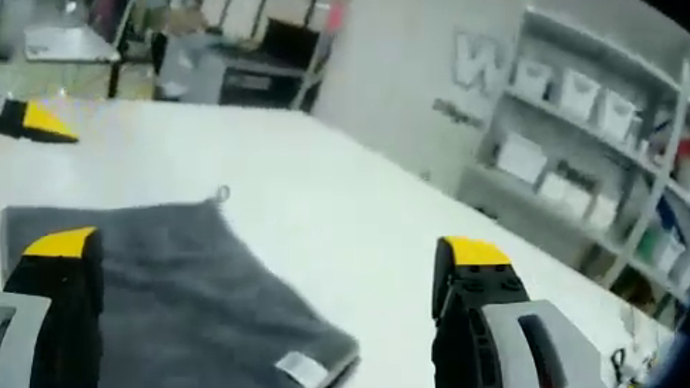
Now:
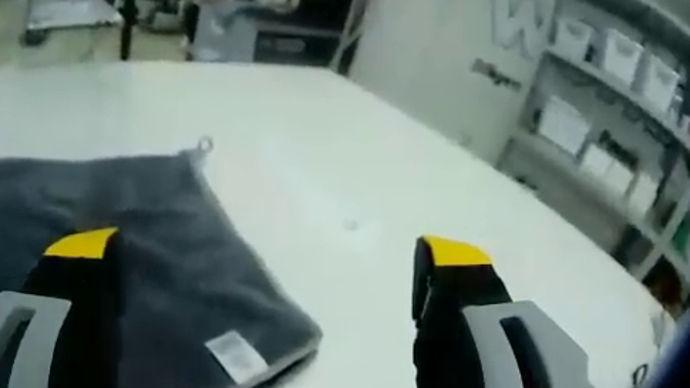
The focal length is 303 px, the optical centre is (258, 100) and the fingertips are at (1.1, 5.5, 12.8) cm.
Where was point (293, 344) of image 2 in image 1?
[342, 353]
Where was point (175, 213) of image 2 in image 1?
[214, 256]
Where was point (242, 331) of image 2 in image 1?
[300, 350]
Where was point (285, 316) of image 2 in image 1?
[329, 333]
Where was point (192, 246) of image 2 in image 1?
[236, 284]
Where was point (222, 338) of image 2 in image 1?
[287, 358]
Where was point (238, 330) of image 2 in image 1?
[297, 349]
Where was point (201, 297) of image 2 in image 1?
[259, 327]
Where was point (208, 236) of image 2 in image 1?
[246, 274]
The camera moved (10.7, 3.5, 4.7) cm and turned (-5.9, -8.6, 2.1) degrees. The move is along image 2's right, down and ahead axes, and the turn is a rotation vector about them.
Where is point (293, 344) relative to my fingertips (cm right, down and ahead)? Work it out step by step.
Same point in image 1: (342, 353)
Lens distortion: too large to triangulate
Estimated depth ≈ 19.9 cm
Right of the camera ≈ 3.0 cm
Down from the camera ≈ 21.3 cm
Offset = (right, down, depth) - fingertips = (3.0, 21.3, 19.9) - (1.1, 5.5, 12.8) = (1.9, 15.8, 7.1) cm
Between the fingers? no
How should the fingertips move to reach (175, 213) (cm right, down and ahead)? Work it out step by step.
Same point in image 1: (214, 256)
Lens distortion: large, but it mostly cancels out here
With the camera's turn undone = (214, 256) rotated by (5.9, 8.6, -2.1) degrees = (266, 218)
Shift in x = 266 - 175 = 91 px
Pixels from centre = 266 - 258 = 8 px
Depth = (focal length × move right - pixels from centre × move ahead) / shift = (303 × 10.7 - 8 × 4.7) / 91 = (3242.1 - 37.6) / 91 = 3204.5 / 91 = 35.2 cm
Right of the camera ≈ -10.5 cm
Down from the camera ≈ 14.3 cm
Offset = (right, down, depth) - fingertips = (-10.5, 14.3, 35.2) - (1.1, 5.5, 12.8) = (-11.6, 8.8, 22.4) cm
Between the fingers? no
